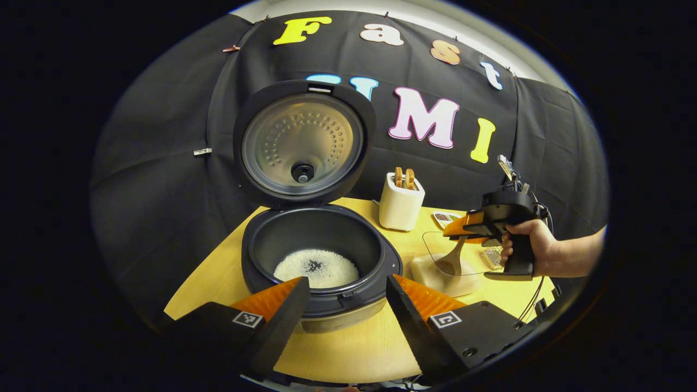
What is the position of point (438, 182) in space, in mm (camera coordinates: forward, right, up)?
(818, 474, 106)

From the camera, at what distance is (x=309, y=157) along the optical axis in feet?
0.967

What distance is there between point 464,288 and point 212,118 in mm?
1213

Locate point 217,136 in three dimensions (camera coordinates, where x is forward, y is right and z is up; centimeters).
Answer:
(63.5, -65.1, 36.1)

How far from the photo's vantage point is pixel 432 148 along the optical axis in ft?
2.472

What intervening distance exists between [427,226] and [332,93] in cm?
61.7

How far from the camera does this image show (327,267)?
325 millimetres

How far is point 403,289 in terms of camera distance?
0.109 m

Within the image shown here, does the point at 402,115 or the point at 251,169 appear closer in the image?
the point at 251,169

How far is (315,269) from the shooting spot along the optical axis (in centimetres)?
31.4

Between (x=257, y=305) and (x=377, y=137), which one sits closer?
(x=257, y=305)

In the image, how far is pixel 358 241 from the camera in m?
0.326

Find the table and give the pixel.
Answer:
[348, 354]

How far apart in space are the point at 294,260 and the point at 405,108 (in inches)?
31.90

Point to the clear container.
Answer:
(437, 279)

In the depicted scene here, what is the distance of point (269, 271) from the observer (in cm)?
25.1

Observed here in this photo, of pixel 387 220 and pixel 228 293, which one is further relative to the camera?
pixel 387 220

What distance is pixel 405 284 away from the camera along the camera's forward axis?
0.386 ft

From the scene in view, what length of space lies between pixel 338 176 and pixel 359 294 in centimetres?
24.7
